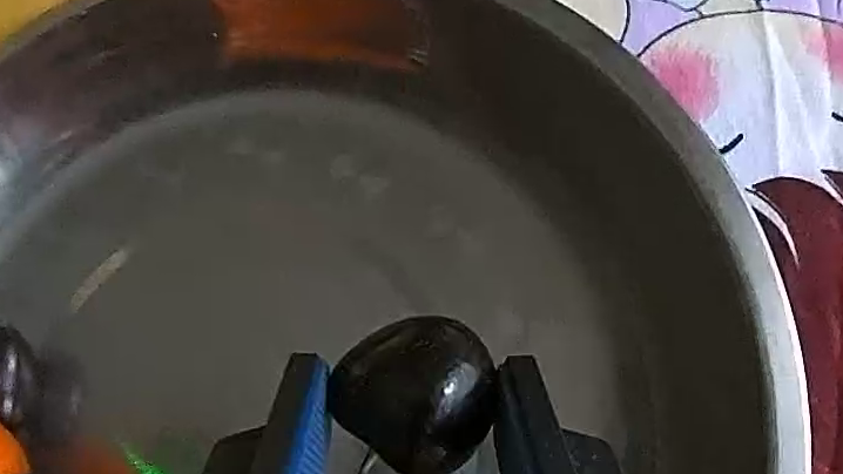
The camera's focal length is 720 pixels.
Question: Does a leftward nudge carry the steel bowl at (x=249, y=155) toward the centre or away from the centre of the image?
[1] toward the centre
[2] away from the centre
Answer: 2

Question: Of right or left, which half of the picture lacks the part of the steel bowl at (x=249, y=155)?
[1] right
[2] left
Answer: 1

